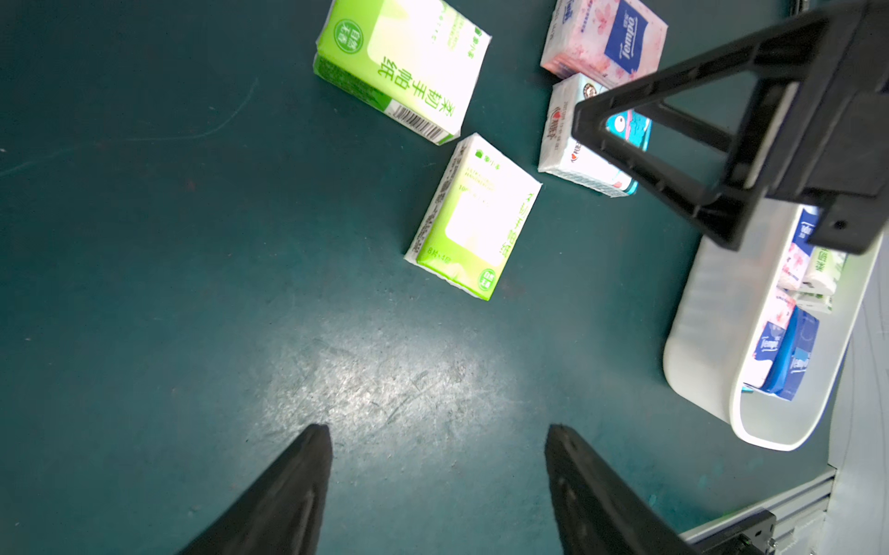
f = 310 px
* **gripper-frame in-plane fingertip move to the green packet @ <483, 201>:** Right: 2.3 cm; up: 4.3 cm.
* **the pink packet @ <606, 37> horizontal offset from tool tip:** Right: 9.8 cm.
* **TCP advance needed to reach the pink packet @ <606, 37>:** 15.9 cm.
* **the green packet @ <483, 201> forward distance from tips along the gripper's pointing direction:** 10.4 cm.
